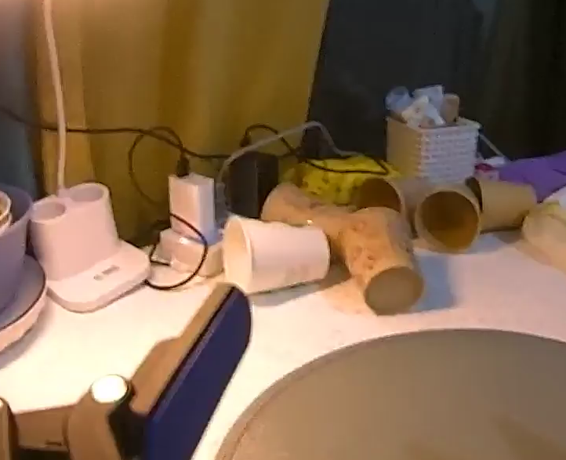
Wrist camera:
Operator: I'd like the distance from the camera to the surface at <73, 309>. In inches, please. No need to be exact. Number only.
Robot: 16
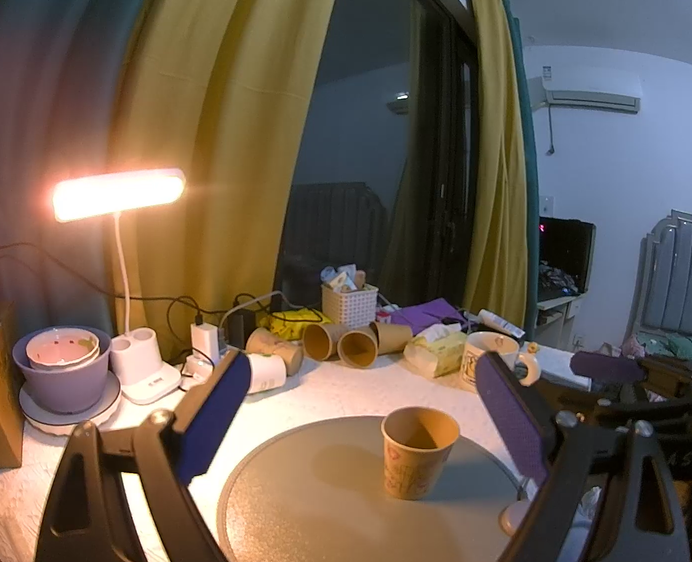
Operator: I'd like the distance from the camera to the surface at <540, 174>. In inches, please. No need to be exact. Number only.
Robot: 72
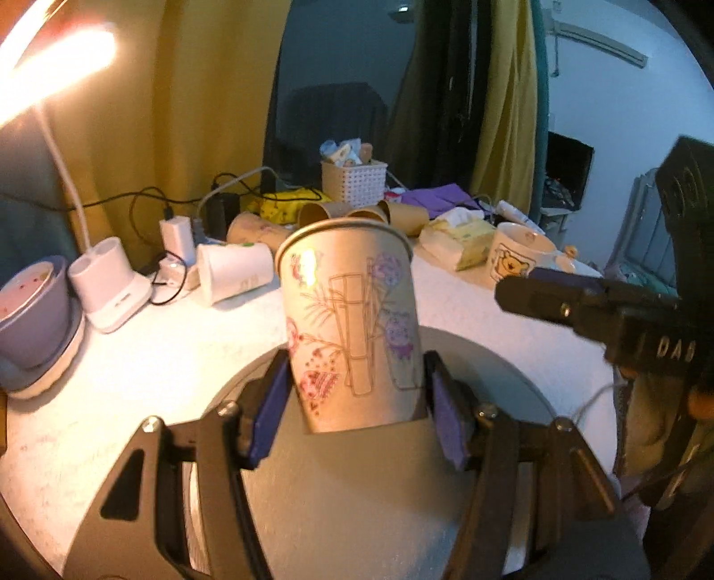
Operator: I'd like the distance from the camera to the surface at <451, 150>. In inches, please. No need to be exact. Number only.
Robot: 38
